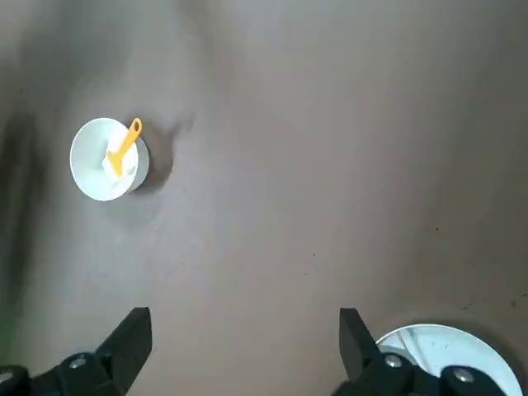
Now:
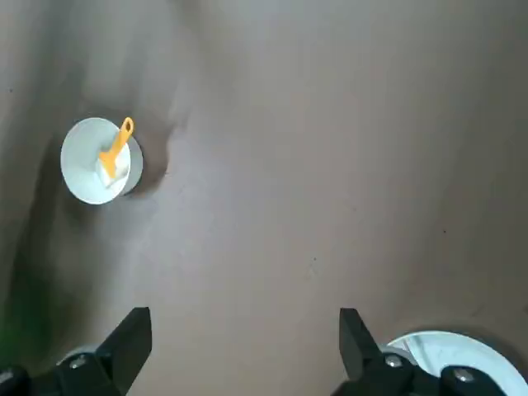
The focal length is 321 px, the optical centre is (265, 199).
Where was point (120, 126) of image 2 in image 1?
[128, 126]
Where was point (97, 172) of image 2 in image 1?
[105, 171]
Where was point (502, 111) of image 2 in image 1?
[492, 115]
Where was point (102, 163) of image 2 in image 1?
[110, 162]
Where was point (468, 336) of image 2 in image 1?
[460, 329]
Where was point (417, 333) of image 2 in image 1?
[410, 326]
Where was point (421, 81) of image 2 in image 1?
[417, 86]
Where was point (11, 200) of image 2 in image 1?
[21, 197]
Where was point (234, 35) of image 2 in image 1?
[239, 40]
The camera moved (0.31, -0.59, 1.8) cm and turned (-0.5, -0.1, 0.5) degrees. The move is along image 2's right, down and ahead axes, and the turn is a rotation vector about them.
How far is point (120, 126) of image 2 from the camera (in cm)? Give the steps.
In image 1: (128, 126)
Lens distortion: small
With the camera's turn undone = (128, 126) rotated by (0.5, 0.1, -0.5) degrees = (128, 124)
Shift in x = 128 − 120 = 8 px, too small to triangulate
Depth by eye ≈ 48.0 cm
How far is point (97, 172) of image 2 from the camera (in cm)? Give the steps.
In image 1: (105, 171)
Lens distortion: small
With the camera's turn undone = (105, 171) rotated by (0.5, 0.1, -0.5) degrees = (105, 170)
Shift in x = 105 − 97 = 8 px, too small to triangulate
Depth by eye ≈ 48.7 cm
